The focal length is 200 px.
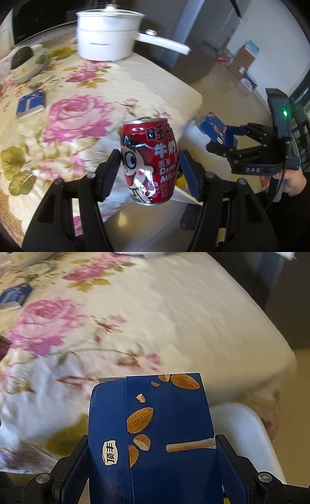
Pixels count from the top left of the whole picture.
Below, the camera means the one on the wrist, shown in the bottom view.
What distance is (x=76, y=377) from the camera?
219 mm

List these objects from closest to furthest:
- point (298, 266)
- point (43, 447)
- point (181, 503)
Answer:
point (181, 503) < point (43, 447) < point (298, 266)

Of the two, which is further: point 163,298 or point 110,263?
point 110,263

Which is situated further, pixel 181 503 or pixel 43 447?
pixel 43 447

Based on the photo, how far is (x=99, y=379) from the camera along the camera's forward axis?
212 mm

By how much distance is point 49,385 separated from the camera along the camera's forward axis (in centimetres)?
21.7

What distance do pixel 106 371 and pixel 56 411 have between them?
2.84 inches

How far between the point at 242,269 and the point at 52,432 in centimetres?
55.0

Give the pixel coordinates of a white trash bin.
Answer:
[251, 437]

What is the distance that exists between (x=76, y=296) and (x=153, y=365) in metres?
0.20

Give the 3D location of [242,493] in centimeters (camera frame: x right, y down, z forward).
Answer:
(3.5, 4.6, 6.5)

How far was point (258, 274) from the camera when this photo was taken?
1.254 feet

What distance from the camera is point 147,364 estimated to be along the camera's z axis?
22.2 centimetres

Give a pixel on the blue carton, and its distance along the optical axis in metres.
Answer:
(156, 450), 0.098 metres

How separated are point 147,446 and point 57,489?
5.0cm

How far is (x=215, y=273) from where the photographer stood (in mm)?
315

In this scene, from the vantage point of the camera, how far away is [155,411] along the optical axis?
110 mm

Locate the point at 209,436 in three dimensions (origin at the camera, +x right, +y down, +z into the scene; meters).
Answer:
(0.029, 0.032, 0.102)

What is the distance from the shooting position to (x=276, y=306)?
0.39m
